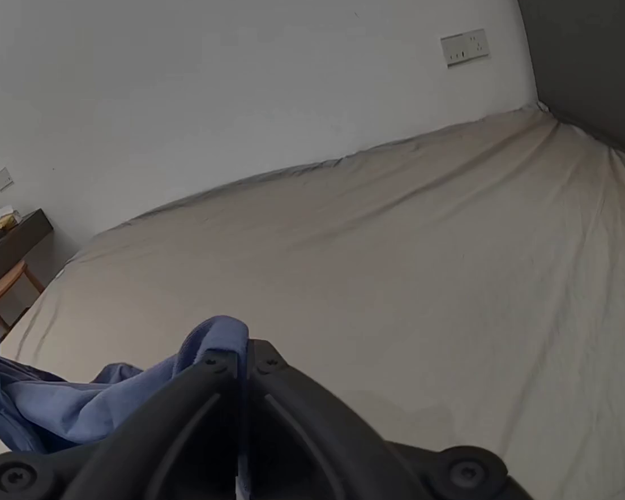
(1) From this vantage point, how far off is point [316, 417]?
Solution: roughly 7.1 centimeters
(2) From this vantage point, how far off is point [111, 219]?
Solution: roughly 127.7 centimeters
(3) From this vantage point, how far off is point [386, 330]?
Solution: roughly 48.7 centimeters
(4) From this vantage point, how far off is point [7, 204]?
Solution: roughly 122.0 centimeters
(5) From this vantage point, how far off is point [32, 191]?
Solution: roughly 118.0 centimeters
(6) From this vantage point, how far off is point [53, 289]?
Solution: roughly 95.0 centimeters
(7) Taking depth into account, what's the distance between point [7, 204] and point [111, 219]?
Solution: roughly 77.6 centimeters
